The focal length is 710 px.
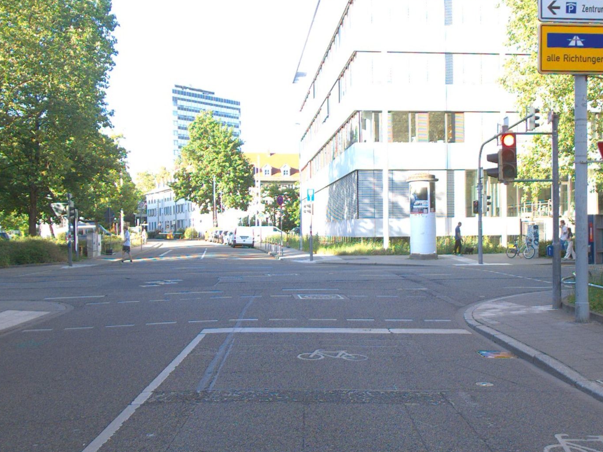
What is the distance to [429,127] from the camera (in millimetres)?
52883

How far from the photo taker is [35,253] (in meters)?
36.1

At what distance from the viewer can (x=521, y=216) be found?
48.0m

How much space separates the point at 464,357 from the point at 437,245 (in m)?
27.8

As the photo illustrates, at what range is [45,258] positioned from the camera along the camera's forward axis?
36.8 m

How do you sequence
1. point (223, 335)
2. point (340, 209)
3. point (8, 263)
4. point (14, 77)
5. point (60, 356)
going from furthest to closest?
point (340, 209)
point (8, 263)
point (14, 77)
point (223, 335)
point (60, 356)

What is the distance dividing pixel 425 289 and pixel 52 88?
23.4 m

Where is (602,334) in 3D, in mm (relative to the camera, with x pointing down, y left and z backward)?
(1463, -4272, -9849)

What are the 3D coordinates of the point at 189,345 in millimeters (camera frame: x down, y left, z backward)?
(1583, 1552, -9968)

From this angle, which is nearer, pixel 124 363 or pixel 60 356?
pixel 124 363

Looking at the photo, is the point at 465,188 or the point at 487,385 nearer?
the point at 487,385

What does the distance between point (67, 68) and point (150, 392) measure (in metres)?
28.3

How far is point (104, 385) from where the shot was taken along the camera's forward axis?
751 centimetres

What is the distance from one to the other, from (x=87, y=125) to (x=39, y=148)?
34.2 feet

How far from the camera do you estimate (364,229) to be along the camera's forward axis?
46853 mm

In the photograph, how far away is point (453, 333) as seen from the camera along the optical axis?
1107cm

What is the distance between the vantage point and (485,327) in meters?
11.4

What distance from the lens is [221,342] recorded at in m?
10.1

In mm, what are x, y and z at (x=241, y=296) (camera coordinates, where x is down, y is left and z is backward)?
(1576, 1396, -16757)

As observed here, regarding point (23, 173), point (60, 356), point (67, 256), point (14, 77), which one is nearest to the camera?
point (60, 356)

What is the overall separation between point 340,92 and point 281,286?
126ft

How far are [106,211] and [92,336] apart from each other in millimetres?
46858

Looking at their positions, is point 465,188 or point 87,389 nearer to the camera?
point 87,389
